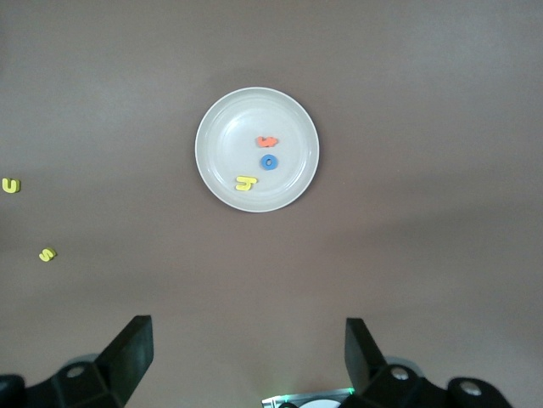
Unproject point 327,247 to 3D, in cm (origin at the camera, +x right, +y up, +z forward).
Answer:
(9.5, -7.6, 58.6)

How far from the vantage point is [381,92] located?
1.715 feet

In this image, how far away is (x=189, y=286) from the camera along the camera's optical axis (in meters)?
0.610

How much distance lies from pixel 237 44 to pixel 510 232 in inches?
22.18

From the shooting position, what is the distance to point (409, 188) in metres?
0.558

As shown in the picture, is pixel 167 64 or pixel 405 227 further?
pixel 405 227

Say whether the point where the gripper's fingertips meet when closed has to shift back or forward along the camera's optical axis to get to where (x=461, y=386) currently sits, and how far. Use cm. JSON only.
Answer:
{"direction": "back", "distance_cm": 6.7}

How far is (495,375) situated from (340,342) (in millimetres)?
317

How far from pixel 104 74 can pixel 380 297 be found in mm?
611

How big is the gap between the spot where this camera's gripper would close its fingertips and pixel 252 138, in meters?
0.412

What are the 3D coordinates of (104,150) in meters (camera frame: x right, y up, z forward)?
(-0.286, 0.094, 0.553)

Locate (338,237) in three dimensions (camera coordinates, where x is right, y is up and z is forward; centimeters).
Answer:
(11.5, -5.7, 58.1)

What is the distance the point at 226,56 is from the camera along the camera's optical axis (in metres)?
0.515

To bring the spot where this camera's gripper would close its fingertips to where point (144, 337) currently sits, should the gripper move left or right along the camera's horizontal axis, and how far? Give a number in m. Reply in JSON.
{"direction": "left", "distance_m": 0.045}

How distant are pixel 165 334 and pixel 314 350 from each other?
11.45 inches

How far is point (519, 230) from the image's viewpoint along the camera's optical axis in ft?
1.875

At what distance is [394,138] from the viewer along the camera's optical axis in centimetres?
54.0

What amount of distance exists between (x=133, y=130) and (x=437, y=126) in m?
0.501

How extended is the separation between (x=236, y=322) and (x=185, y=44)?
0.494 metres

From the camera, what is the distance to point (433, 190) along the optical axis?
0.558m

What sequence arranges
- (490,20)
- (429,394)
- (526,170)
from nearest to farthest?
(429,394)
(490,20)
(526,170)

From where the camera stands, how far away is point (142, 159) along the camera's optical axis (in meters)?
0.556

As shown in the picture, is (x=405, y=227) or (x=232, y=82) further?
(x=405, y=227)

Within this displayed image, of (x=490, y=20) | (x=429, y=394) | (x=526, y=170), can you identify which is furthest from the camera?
(x=526, y=170)

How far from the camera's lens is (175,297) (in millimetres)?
616

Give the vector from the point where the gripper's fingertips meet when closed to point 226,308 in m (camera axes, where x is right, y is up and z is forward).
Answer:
(-0.077, -0.134, 0.456)
